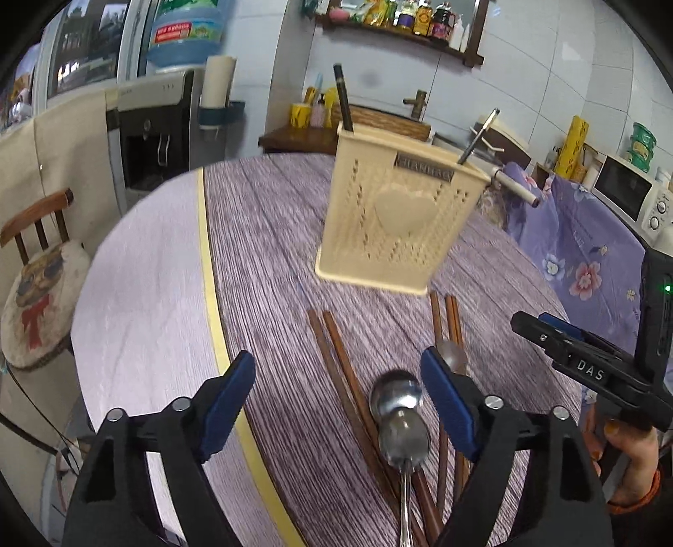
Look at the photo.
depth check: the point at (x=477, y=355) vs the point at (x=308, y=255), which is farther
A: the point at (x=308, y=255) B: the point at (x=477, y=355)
A

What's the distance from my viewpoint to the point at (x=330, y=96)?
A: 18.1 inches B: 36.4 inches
B

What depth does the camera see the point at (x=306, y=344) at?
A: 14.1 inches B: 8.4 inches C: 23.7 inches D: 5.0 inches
B

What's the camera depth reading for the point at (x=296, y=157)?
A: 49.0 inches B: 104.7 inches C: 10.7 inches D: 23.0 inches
D

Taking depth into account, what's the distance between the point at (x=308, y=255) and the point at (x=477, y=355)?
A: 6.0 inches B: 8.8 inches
B

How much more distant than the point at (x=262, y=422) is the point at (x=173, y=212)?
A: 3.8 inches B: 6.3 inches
B

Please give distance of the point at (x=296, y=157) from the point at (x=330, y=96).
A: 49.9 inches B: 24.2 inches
B

